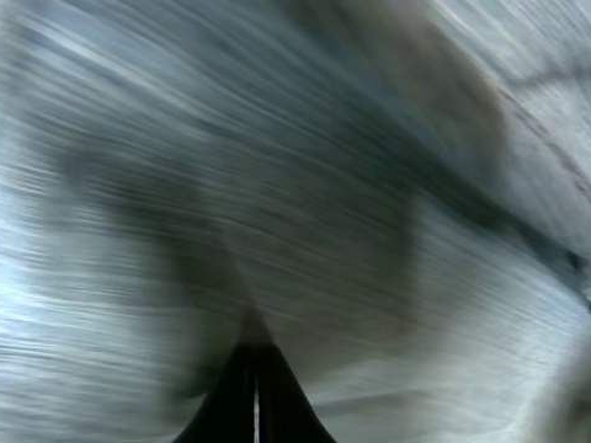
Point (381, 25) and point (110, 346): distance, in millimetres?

89 millimetres

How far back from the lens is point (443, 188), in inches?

4.4 inches

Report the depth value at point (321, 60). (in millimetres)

83 millimetres

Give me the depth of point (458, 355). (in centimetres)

14.2 centimetres

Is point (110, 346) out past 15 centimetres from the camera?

no

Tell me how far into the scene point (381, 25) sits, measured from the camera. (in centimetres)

8.7 centimetres

